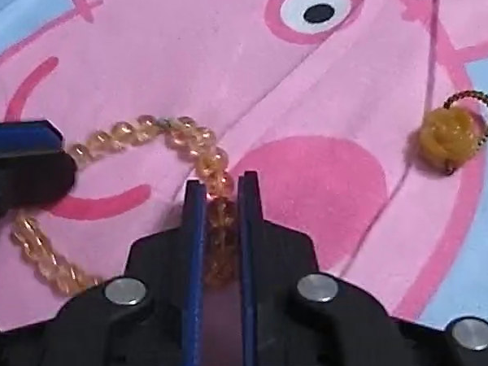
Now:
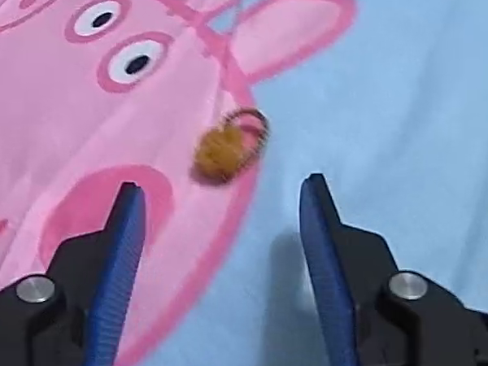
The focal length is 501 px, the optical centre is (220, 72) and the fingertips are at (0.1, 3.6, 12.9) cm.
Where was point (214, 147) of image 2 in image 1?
[441, 129]
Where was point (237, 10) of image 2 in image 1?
out of view
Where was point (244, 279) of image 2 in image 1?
[479, 293]
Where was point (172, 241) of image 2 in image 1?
[387, 236]
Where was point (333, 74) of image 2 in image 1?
out of view
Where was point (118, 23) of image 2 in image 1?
out of view
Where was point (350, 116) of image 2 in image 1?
out of view
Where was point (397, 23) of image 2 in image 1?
out of view
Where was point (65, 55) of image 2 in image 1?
out of view
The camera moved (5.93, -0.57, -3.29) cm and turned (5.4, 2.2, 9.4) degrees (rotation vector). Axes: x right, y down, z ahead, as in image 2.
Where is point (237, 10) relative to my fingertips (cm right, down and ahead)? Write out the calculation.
Match in image 1: out of view, so can't triangulate
Depth by eye ≈ 20.9 cm
Right of the camera = (x - centre x) · depth / focal length = (237 - 220) · 20.9 / 501 = 0.7 cm
Down from the camera = (y - centre y) · depth / focal length = (10 - 72) · 20.9 / 501 = -2.6 cm
From the fingertips = (right, down, depth) - fingertips = (0.7, -2.6, 20.9) - (0.1, 3.6, 12.9) = (0.6, -6.2, 8.0) cm
Would the fingertips close on that exact spot? no
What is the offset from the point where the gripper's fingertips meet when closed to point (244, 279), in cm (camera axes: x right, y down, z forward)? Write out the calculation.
Match in image 1: (479, 293)
Lens distortion: too large to triangulate
Depth by eye ≈ 12.9 cm
Right of the camera ≈ 0.6 cm
Down from the camera ≈ 5.7 cm
From the fingertips = (right, down, depth) - fingertips = (0.6, 5.7, 12.9) - (0.1, 3.6, 12.9) = (0.5, 2.1, 0.0) cm
Would the fingertips close on that exact spot? no
